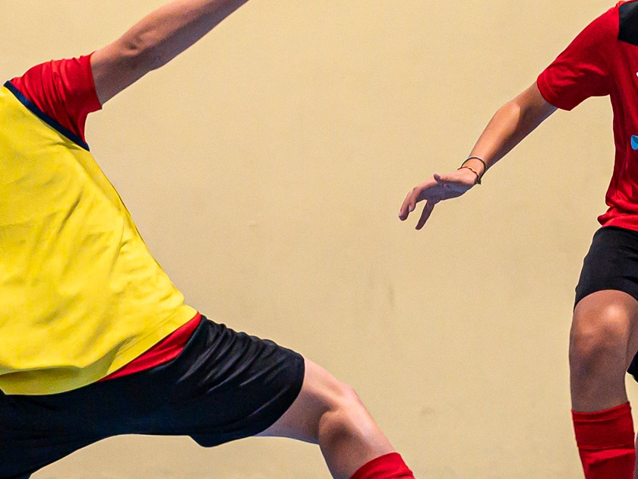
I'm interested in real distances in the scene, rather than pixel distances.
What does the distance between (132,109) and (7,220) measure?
11.4 metres

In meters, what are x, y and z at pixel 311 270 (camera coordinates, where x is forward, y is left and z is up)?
(19.25, 0.04, -0.14)

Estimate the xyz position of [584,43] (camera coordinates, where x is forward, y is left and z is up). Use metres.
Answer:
(10.76, -0.66, 0.48)

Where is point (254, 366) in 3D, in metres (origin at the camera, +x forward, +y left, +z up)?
(8.61, 0.13, -0.25)

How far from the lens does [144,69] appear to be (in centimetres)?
855

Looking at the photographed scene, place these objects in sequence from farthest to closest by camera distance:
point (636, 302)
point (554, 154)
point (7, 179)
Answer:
point (554, 154) > point (636, 302) > point (7, 179)

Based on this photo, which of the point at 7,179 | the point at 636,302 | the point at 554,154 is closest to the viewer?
the point at 7,179

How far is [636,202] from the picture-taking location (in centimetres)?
1058

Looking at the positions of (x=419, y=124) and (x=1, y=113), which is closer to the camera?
(x=1, y=113)

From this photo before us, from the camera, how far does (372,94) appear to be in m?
18.9

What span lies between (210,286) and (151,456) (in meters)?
0.89

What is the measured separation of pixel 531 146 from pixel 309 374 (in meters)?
9.54

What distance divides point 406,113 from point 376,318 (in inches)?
36.1

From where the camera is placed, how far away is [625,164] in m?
10.7

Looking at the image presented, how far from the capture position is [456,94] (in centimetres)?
1860

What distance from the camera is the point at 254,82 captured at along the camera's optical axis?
63.6 feet

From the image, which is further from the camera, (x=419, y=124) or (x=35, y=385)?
(x=419, y=124)

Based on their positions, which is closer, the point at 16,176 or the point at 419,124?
the point at 16,176

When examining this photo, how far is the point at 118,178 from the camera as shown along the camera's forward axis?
20.0 metres

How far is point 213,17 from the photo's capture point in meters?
8.32

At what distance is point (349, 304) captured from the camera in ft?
62.6

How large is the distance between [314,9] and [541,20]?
1286mm

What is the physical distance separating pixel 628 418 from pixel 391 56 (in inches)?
345
